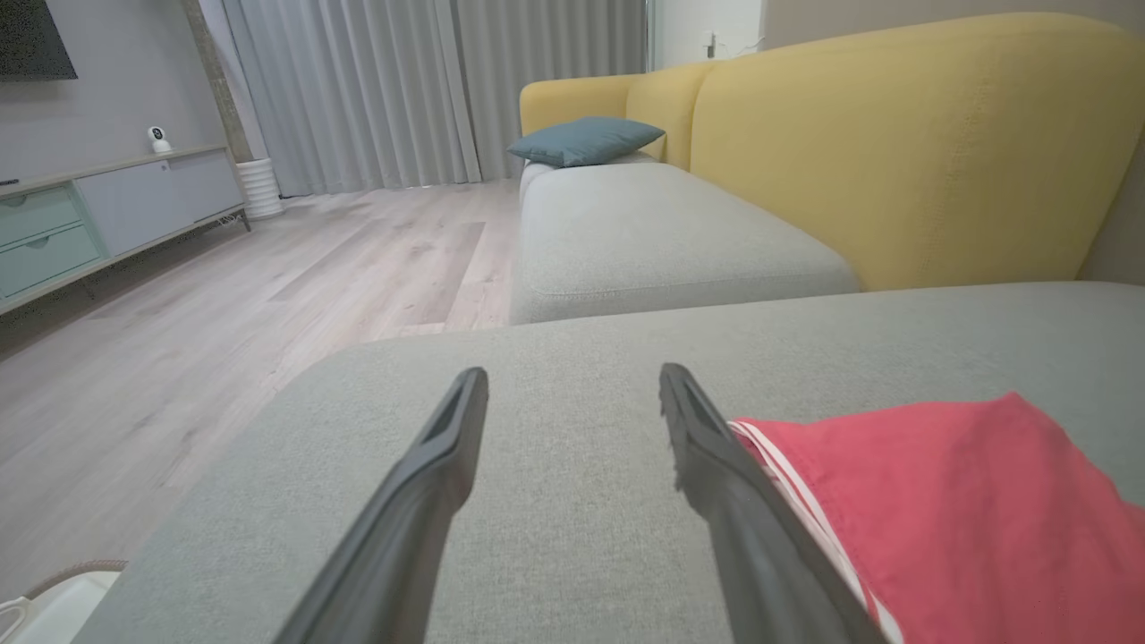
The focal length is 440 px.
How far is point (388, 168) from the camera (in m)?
3.519
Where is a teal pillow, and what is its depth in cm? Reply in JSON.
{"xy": [586, 141], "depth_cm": 162.8}
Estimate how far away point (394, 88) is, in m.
3.253
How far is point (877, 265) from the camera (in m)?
0.695
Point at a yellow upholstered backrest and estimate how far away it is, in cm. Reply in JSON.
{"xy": [932, 139], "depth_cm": 57.8}
